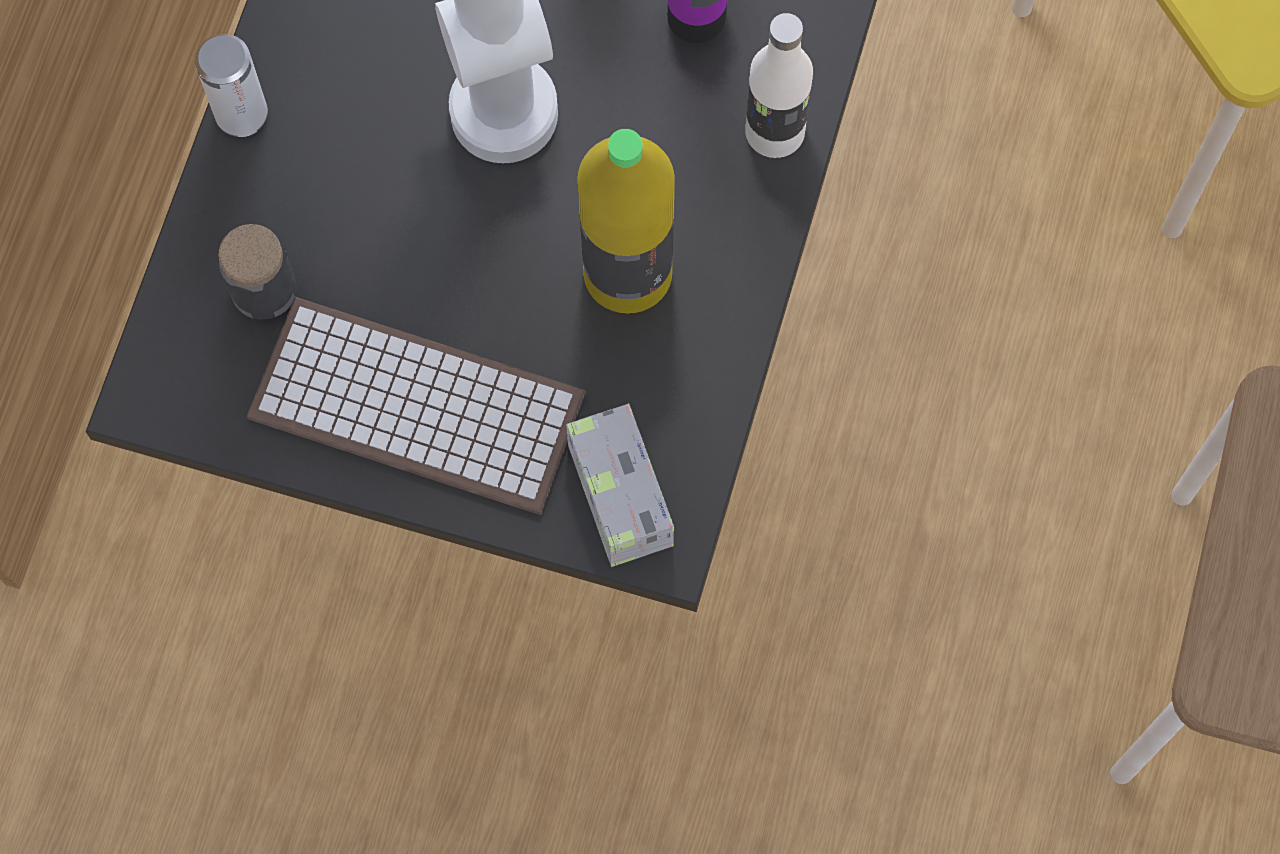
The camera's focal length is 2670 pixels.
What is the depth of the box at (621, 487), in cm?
249.2
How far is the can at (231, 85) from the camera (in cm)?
257.1
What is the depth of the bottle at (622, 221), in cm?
244.0
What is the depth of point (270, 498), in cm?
350.7
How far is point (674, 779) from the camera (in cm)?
339.4
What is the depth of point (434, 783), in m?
3.39
